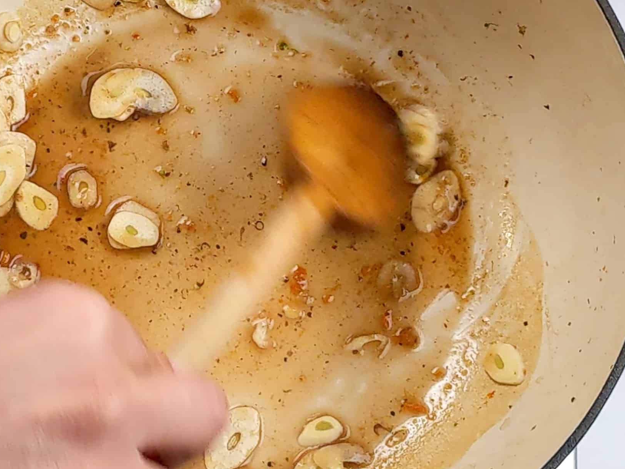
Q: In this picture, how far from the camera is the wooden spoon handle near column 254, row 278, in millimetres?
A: 419
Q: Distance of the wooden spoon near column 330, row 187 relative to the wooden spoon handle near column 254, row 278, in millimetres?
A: 43
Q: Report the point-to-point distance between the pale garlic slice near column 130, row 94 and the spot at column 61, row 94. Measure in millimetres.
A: 25
